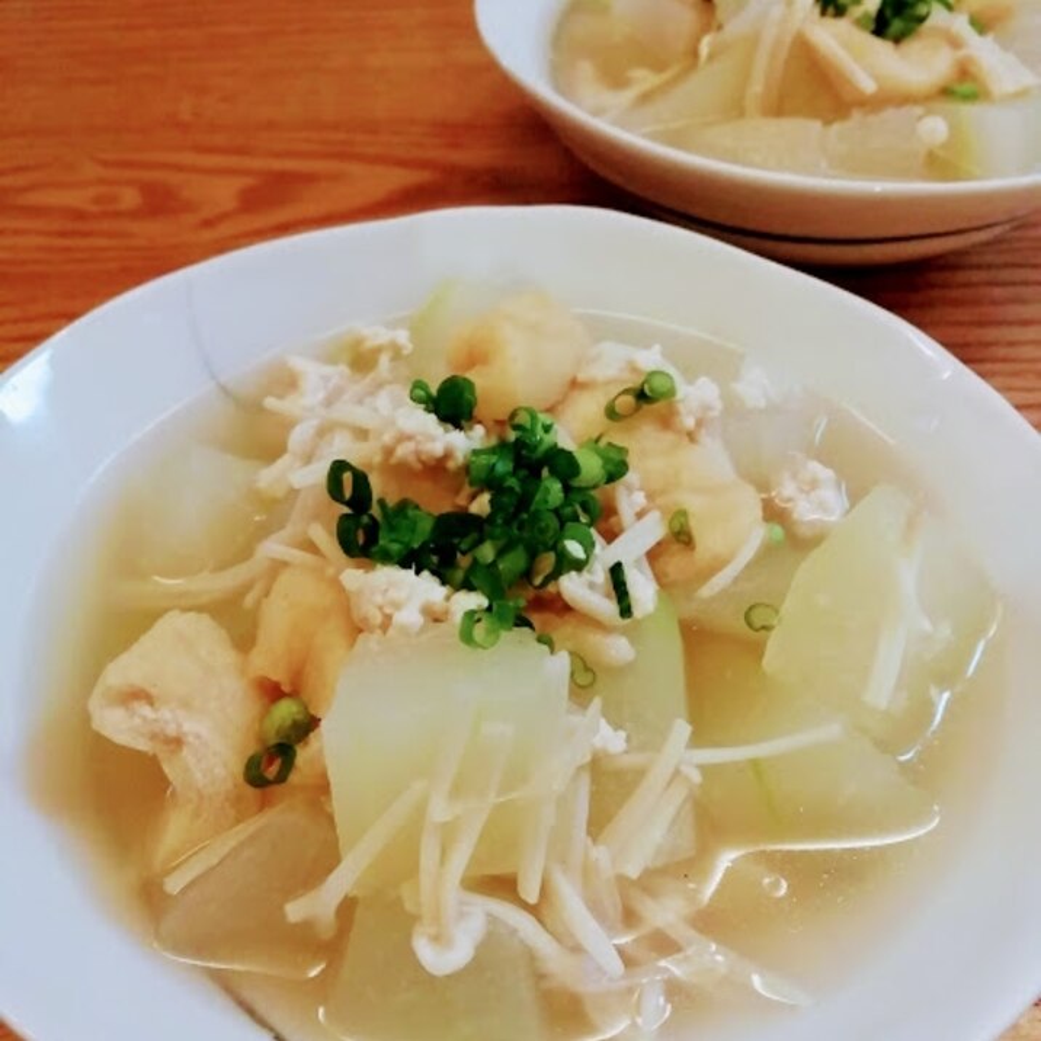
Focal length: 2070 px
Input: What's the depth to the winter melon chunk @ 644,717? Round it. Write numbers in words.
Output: thirty-three centimetres
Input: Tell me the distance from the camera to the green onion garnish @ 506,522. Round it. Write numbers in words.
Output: thirty-four centimetres
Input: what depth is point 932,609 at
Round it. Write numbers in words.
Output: thirty-four centimetres
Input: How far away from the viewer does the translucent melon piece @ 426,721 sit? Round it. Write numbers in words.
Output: thirty-one centimetres
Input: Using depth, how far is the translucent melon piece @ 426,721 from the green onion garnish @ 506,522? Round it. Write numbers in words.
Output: four centimetres
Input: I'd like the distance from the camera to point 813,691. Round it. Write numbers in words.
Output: thirty-three centimetres
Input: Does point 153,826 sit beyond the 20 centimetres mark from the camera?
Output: yes
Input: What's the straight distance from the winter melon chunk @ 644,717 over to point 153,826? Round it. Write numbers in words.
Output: eight centimetres
